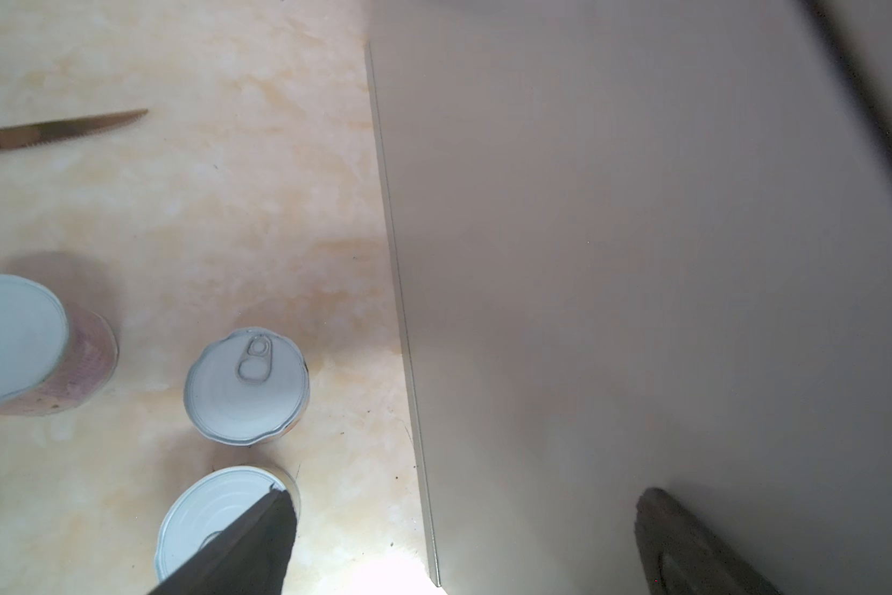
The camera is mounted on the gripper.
> Tell me the sideways distance I'd have to cover to line up with the knife at (40, 132).
[A] 13.5 in to the right
[B] 13.5 in to the left
[B] 13.5 in to the left
> What's the z-distance of the knife at (40, 132) from the camera?
[A] 11.7 in
[B] 25.3 in
[A] 11.7 in
